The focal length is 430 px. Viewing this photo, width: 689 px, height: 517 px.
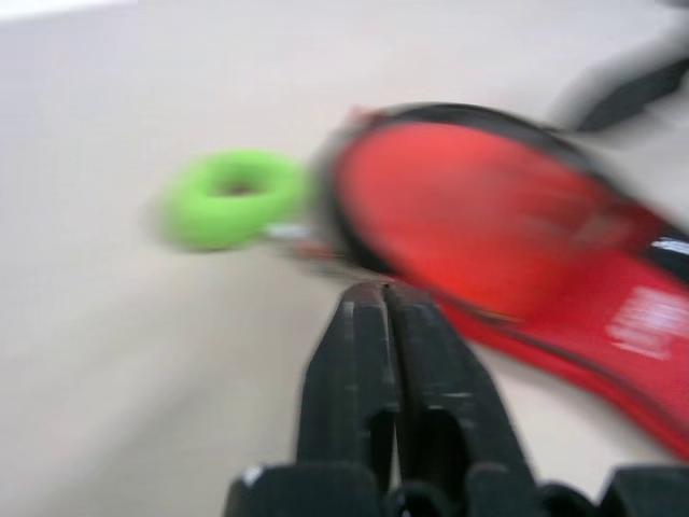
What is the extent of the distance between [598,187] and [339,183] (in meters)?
0.146

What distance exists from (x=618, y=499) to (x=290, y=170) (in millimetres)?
208

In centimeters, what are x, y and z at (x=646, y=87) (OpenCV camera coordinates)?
(14.5, -8.3, 20.1)

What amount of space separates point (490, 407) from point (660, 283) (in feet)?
0.568

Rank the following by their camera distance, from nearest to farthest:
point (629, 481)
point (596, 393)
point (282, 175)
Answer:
point (629, 481), point (596, 393), point (282, 175)

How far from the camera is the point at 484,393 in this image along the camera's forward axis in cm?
6.4

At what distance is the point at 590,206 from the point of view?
0.227 metres

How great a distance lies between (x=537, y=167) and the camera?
0.811ft

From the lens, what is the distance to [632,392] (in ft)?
0.529

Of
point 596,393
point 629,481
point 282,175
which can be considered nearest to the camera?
point 629,481

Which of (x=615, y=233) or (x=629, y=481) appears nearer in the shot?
(x=629, y=481)

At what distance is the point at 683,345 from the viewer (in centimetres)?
17.0

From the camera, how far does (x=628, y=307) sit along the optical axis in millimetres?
179

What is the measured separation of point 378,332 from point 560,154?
234 millimetres

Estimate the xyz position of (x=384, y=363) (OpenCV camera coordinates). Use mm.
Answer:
(6, 16, 66)

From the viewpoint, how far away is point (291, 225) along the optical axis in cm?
21.3

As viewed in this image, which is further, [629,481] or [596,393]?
[596,393]

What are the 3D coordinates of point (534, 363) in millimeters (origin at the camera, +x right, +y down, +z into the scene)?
(78, 42, 173)

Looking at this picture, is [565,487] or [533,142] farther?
[533,142]

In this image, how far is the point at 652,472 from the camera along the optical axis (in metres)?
0.052

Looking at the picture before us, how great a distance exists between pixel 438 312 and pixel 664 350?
0.147 meters

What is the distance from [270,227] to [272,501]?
6.74 inches

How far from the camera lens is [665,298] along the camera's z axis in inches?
7.14
